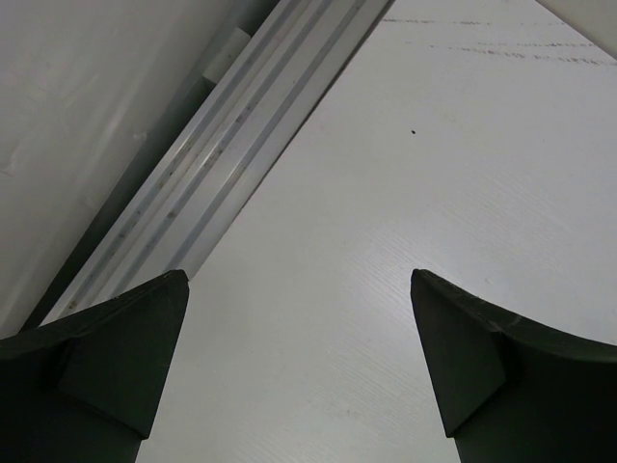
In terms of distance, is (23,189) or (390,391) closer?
(23,189)

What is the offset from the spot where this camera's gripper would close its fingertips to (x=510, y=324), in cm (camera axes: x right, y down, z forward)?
(5.2, 0.4, -6.2)

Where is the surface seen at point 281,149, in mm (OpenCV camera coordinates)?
(-31, -90, 391)

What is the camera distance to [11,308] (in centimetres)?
36.1

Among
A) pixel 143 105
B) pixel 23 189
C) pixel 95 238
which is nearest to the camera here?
pixel 23 189

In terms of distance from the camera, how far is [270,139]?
0.397 m

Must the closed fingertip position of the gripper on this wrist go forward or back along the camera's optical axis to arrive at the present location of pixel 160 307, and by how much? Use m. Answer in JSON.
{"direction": "back", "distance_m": 0.024}

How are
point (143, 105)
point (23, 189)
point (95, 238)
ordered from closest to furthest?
point (23, 189) < point (143, 105) < point (95, 238)

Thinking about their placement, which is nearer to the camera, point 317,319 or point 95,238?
point 317,319

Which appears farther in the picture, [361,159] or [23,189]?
[361,159]

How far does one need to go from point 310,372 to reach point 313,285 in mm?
85

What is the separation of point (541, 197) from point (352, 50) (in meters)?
0.259

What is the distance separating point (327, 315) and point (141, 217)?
0.219 meters

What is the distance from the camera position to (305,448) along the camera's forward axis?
361 millimetres

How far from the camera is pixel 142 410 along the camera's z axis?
0.365 feet

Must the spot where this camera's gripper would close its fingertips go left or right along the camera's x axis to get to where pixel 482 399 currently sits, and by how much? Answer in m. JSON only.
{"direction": "right", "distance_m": 0.047}

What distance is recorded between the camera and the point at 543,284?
39.6 cm

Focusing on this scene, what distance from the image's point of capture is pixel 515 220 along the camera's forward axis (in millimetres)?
399

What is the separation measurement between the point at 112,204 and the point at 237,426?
273mm

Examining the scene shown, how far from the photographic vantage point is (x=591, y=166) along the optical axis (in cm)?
41.2

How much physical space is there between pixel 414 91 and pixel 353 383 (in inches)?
12.15

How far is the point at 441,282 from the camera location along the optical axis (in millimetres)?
124

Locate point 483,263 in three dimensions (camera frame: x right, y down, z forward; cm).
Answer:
(18.0, 2.8, 39.2)

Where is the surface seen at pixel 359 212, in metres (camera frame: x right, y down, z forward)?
(0.049, -0.025, 0.385)

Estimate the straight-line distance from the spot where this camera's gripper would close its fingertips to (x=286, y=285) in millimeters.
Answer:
226

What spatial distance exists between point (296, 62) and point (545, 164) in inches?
11.54

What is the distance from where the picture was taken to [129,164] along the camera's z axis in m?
0.422
